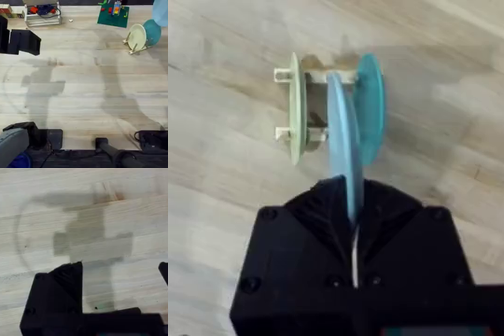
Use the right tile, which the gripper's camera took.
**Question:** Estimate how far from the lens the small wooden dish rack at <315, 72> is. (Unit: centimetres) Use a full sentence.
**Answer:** The camera is separated from the small wooden dish rack at <315, 72> by 39.4 centimetres.

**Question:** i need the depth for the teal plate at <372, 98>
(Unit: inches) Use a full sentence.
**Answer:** The camera sees the teal plate at <372, 98> at a depth of 13.1 inches.

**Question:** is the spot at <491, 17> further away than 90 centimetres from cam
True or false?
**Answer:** false

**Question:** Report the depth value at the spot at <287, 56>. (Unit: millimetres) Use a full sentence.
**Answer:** The camera sees the spot at <287, 56> at a depth of 401 millimetres.

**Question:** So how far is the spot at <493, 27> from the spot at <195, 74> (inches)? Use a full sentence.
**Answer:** The spot at <195, 74> lies at a distance from the spot at <493, 27> of about 14.1 inches.

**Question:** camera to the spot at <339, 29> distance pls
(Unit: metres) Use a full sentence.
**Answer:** The spot at <339, 29> appears at a camera distance of 0.395 metres.

